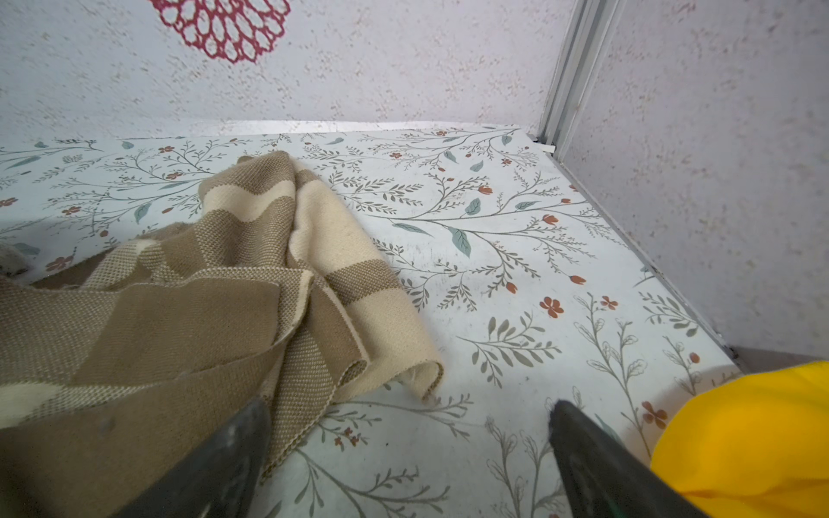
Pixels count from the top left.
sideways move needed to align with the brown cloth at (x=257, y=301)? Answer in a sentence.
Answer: I need to move sideways to line up with the brown cloth, and the move is 3.8 inches left.
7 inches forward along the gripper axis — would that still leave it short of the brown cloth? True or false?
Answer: False
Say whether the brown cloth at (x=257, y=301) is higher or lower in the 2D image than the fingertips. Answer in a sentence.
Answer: In the 2D image, the brown cloth at (x=257, y=301) appears higher than the fingertips.
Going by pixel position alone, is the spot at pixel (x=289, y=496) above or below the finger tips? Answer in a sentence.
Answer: In the camera image, the spot at pixel (x=289, y=496) is below the finger tips.
